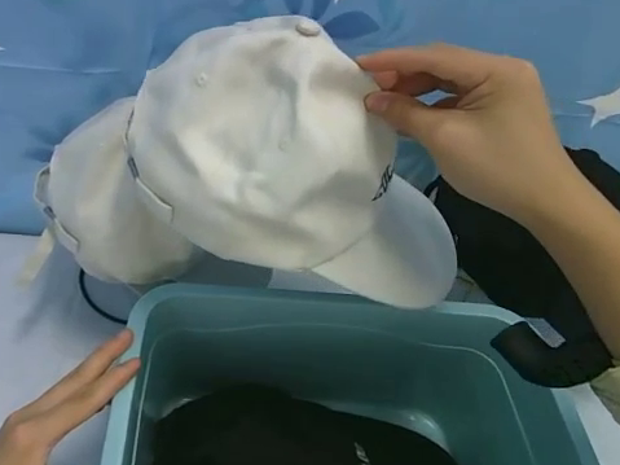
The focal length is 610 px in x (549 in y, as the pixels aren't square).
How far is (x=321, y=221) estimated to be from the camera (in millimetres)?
370

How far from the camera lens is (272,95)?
1.124ft

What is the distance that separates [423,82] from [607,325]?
176 mm

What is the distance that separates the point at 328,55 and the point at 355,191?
9.7cm

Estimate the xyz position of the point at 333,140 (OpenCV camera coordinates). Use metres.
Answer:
(0.013, -0.057, 0.340)

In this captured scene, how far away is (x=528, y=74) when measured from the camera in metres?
0.33

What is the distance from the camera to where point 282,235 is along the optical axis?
1.162 feet

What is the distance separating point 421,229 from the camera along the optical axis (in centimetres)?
46.4

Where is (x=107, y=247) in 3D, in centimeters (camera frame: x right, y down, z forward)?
(-16.3, 1.5, 48.1)

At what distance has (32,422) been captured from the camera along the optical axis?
37.6cm

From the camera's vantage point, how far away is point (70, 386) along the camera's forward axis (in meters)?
0.41

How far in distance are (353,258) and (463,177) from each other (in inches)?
3.67

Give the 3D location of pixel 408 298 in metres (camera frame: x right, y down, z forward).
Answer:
(0.062, 0.046, 0.413)

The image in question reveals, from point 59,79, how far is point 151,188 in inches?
10.81

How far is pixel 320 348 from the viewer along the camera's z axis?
57.1 centimetres

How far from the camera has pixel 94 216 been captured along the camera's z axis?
0.47 meters

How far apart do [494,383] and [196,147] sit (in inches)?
13.85
